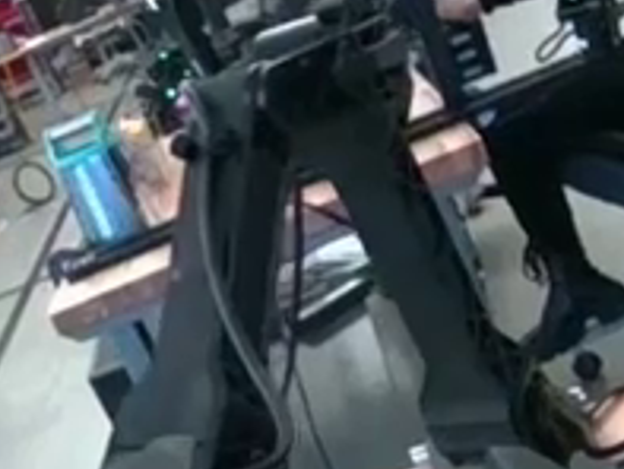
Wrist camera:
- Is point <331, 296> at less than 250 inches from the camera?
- yes
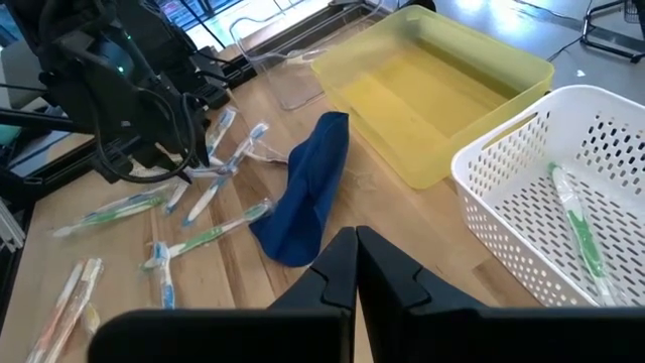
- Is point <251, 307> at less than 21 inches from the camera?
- yes
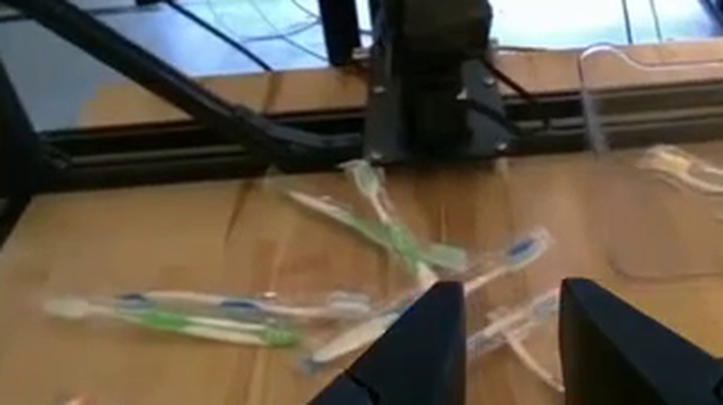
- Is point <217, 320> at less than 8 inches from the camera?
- no
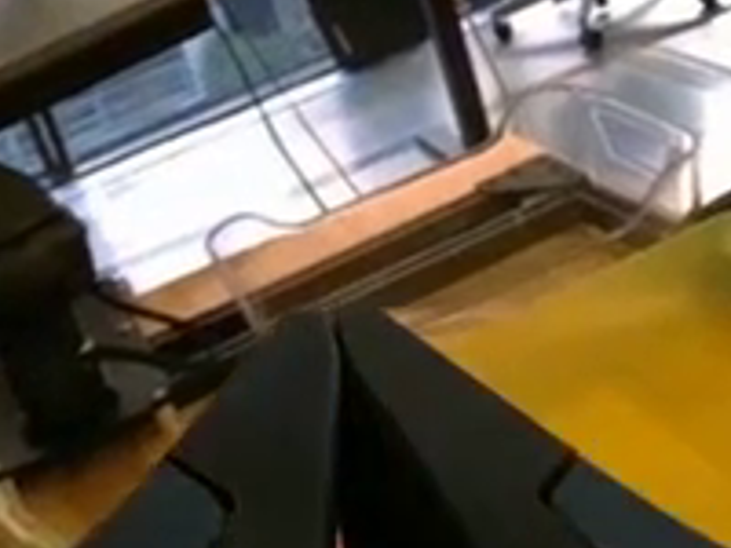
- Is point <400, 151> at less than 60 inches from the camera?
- no
